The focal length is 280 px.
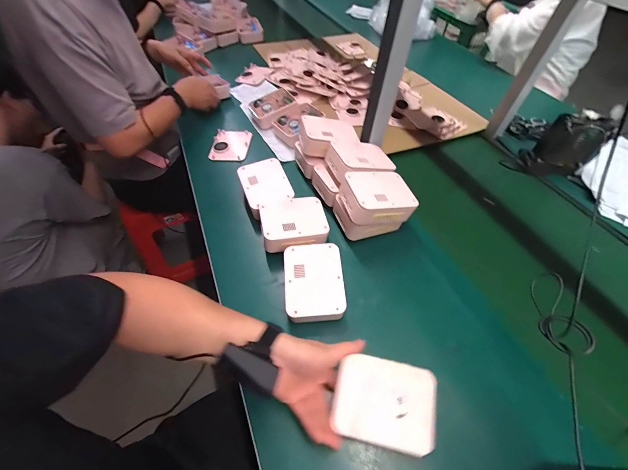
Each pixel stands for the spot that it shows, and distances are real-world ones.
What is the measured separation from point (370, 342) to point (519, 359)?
8.82 inches

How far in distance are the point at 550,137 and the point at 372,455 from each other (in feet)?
2.68

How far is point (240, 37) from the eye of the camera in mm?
1131

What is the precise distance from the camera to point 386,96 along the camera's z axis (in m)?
0.56

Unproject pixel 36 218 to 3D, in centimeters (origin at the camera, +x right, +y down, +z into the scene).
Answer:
(-82.7, -4.9, 84.6)

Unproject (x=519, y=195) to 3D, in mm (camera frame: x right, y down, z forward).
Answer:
(522, -101, 719)

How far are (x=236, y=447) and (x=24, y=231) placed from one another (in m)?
0.88

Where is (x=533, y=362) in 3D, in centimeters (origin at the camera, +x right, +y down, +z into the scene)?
(33.2, 19.4, 42.9)

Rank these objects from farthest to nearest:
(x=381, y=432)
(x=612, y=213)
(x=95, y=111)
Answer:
(x=612, y=213) > (x=95, y=111) > (x=381, y=432)

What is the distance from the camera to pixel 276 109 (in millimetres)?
816

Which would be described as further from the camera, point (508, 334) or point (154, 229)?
point (154, 229)

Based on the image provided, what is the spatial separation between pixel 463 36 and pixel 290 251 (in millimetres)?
1437

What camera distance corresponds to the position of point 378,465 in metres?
0.38

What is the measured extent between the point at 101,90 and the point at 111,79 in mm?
42

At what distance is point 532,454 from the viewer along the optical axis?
36.4 cm

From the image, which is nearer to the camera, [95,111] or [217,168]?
[95,111]

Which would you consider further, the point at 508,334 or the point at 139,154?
the point at 139,154

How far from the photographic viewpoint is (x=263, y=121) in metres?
0.82

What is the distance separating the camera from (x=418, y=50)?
1.32 m

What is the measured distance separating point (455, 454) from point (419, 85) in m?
1.01

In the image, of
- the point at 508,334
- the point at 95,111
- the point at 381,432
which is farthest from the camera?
the point at 95,111

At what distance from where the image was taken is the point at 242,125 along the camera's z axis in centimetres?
91.0

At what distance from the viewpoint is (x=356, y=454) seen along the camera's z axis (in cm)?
38.7
